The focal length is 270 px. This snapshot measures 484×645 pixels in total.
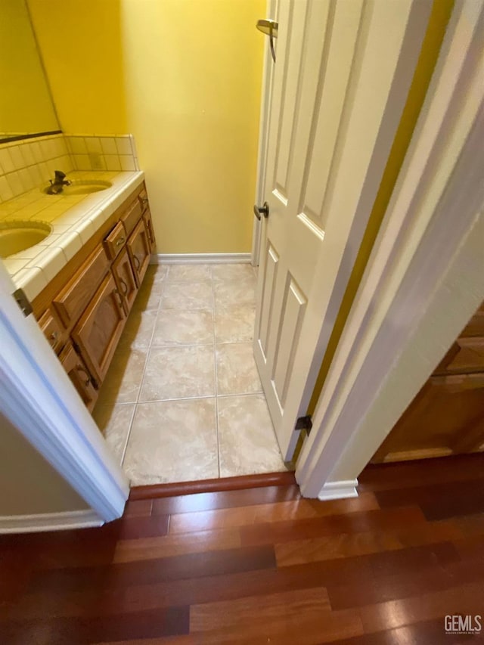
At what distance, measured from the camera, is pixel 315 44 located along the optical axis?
64 cm

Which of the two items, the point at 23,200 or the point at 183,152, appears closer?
the point at 23,200

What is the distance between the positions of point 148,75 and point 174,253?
129 centimetres

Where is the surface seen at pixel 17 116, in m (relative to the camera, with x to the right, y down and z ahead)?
(-1.33, -1.22, 1.61)

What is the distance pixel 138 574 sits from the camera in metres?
0.92

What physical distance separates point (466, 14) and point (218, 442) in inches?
54.8

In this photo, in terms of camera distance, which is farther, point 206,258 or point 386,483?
point 206,258

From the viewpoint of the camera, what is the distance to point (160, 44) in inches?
70.5

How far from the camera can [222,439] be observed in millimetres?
1289

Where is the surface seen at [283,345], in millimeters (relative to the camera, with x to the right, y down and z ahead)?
(168, 94, 1080)

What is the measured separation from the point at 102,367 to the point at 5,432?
0.70 m

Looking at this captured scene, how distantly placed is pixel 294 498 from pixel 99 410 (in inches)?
40.8

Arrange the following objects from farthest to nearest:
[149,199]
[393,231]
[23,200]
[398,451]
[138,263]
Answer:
[149,199], [138,263], [23,200], [398,451], [393,231]

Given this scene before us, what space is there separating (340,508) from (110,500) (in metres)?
0.88

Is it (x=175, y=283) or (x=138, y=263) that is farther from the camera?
(x=175, y=283)

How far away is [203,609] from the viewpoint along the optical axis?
0.86 meters

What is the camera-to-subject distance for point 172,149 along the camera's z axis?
7.04ft

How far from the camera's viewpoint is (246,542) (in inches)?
38.9

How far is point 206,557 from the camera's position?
37.6 inches

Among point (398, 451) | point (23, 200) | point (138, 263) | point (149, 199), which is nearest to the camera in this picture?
point (398, 451)

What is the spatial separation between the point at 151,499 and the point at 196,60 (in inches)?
103

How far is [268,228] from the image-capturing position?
117 cm

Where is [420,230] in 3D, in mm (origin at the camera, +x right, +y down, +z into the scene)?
(291, -151, 443)
